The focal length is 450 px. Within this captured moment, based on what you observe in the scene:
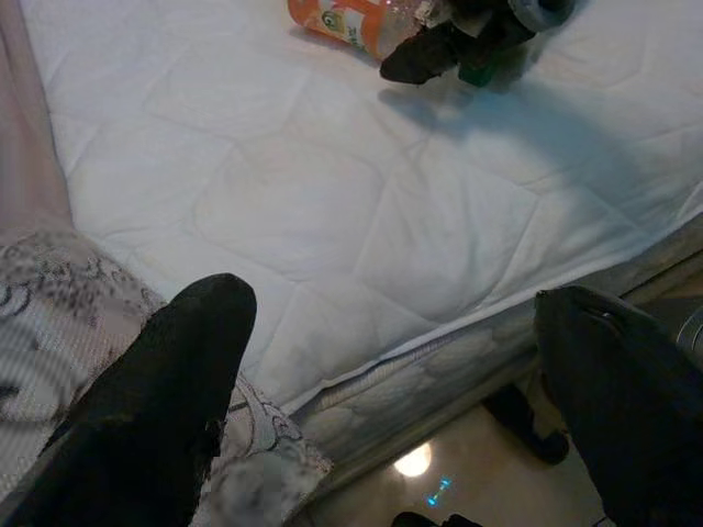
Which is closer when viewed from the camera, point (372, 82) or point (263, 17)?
point (372, 82)

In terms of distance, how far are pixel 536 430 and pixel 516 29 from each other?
691mm

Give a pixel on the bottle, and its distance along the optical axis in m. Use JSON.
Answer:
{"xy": [352, 20], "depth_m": 0.348}

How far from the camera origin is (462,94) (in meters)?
0.350

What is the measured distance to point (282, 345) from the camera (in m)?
0.298

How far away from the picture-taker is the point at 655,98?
0.347 metres

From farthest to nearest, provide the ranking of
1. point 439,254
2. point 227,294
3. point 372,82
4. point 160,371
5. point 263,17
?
1. point 263,17
2. point 372,82
3. point 439,254
4. point 227,294
5. point 160,371

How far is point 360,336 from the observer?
0.313 metres

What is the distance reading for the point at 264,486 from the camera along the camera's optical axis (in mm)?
212

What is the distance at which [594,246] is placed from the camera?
347mm

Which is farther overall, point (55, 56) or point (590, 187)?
point (55, 56)

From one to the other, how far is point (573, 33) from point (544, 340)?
0.364 meters

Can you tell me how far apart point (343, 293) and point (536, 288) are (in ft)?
0.498

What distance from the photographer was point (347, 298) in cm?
30.9

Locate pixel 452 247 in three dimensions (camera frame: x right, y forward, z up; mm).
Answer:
(70, 323, 11)

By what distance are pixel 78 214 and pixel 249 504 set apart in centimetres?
24.7

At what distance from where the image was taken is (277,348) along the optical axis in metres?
0.296

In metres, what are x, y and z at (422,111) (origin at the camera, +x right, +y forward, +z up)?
(0.053, 0.346, 0.117)
